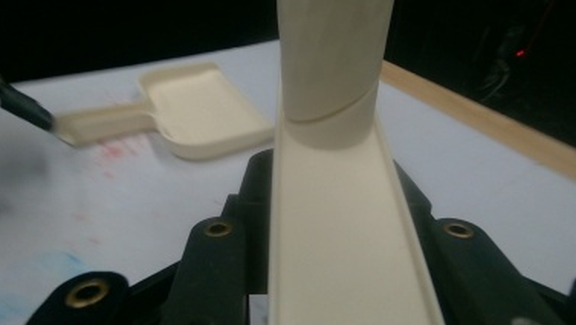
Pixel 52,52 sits 53.6 cm from the camera.
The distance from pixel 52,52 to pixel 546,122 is 184.5 cm.
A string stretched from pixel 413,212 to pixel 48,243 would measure 23.4 cm.
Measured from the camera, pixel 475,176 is 28.7 cm away.
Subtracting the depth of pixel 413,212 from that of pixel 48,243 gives 13.7 cm.
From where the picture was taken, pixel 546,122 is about 150.7 cm away.
